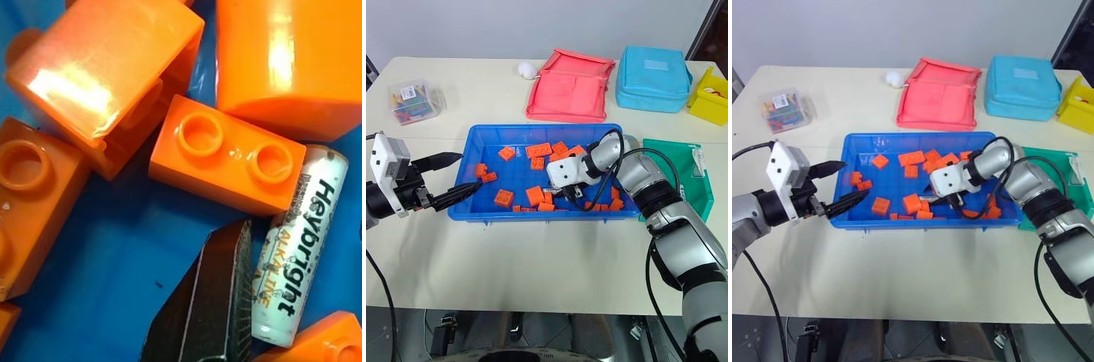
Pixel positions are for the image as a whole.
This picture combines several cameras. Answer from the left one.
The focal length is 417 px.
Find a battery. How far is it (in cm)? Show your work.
Position in the image: (297, 244)
Edges: (263, 341), (324, 147)
Size in the image = √((324 − 263)² + (341 − 147)²) = 203 px
True size ≈ 5.0 cm
Depth = focal length × true size / size in the image = 417 × 5.0 / 203 = 10.3 cm
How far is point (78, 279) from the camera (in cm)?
9.6
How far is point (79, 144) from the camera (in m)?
0.081
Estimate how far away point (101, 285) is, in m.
0.097
